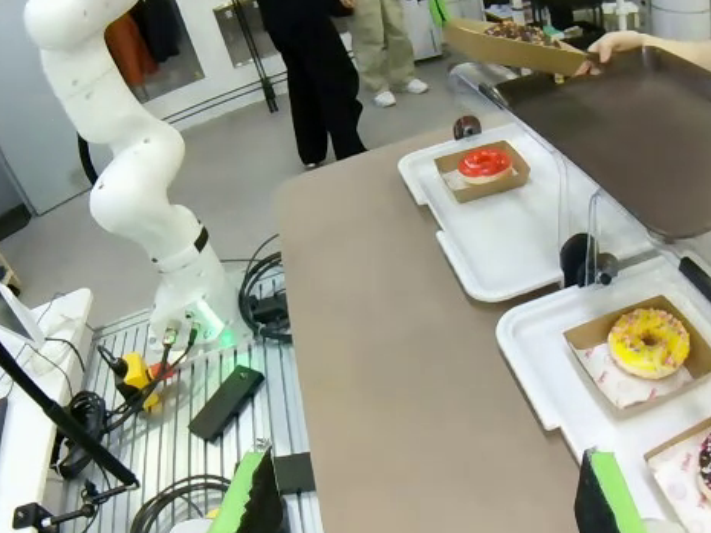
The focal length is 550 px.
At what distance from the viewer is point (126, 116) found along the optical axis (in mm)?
813

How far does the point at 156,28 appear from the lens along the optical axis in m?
3.799

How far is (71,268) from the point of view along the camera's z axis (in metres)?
3.100

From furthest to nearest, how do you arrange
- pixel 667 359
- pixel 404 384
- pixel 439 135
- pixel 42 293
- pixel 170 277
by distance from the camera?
pixel 42 293 > pixel 439 135 > pixel 170 277 > pixel 404 384 > pixel 667 359

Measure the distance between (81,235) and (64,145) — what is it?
39.20 inches

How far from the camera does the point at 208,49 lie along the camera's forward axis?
157.97 inches

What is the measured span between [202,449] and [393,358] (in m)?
0.384

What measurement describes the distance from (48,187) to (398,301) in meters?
4.232

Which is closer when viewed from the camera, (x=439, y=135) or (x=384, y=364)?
(x=384, y=364)

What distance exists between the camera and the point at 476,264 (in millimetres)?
780

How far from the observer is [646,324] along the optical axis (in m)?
0.572

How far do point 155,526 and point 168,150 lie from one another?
1.967ft

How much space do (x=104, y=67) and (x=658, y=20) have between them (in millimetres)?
3149

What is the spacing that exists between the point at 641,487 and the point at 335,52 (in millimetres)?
2182

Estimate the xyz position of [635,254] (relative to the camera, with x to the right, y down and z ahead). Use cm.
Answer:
(37.9, -2.1, 68.6)

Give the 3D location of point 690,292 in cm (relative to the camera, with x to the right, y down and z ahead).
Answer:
(42.5, 2.8, 61.5)

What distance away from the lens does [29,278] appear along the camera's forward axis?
322.3cm

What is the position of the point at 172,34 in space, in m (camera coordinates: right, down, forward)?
(-1.428, -1.794, 3.864)

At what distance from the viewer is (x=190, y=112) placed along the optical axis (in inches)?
167.35

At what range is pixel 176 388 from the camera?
0.976 metres

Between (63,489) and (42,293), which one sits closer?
(63,489)

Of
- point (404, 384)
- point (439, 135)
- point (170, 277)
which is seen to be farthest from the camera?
point (439, 135)
